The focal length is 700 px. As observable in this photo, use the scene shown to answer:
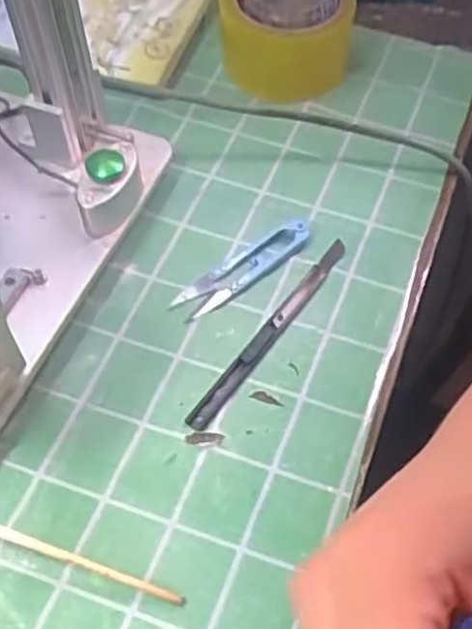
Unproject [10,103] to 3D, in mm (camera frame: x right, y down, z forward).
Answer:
(-152, -140, 510)

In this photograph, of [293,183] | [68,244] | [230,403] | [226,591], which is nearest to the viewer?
[226,591]

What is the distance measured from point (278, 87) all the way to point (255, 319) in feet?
0.683

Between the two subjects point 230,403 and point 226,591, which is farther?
point 230,403

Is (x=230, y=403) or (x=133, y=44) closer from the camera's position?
(x=230, y=403)

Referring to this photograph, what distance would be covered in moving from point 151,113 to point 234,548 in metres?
0.338

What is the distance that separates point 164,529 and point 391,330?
0.596 ft

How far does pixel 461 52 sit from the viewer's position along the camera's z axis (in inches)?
23.10

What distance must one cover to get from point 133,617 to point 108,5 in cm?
47.2

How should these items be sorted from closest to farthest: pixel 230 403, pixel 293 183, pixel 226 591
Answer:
pixel 226 591 → pixel 230 403 → pixel 293 183

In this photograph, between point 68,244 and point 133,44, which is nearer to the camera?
point 68,244

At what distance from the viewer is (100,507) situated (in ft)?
1.178

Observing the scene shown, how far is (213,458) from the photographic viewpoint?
1.225ft

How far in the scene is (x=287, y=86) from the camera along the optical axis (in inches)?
21.67

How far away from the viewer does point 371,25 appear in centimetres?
60.4

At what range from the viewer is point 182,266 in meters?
0.455

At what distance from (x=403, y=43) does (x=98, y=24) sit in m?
0.239

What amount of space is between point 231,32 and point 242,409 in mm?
276

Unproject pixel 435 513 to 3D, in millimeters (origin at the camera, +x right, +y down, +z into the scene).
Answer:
(51, 51, 172)

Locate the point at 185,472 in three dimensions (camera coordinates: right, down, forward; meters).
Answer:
(-0.027, 0.085, 0.368)

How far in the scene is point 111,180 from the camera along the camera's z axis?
17.15 inches

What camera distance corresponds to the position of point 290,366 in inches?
16.09

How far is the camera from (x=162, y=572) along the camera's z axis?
337mm
